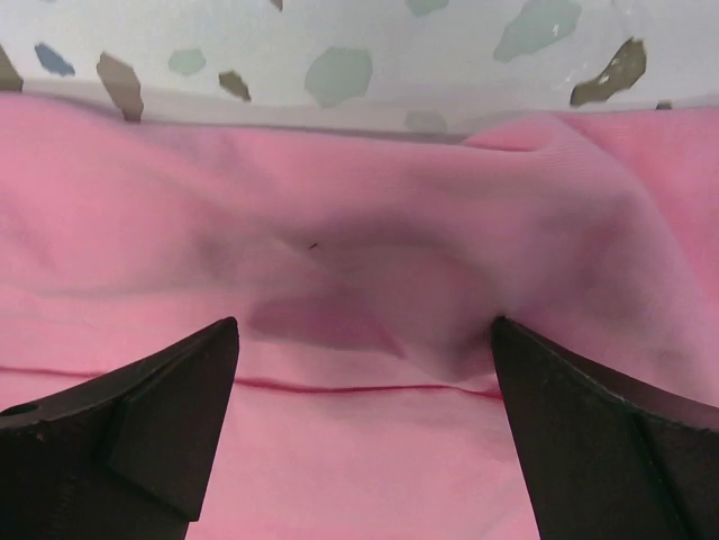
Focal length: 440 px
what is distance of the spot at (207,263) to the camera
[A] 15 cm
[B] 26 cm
A
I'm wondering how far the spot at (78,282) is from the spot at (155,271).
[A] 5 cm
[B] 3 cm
B
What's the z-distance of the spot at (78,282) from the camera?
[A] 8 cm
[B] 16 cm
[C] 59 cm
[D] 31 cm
B
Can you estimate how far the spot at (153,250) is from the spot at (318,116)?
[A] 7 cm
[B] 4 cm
A
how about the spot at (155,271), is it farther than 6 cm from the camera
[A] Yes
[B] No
A
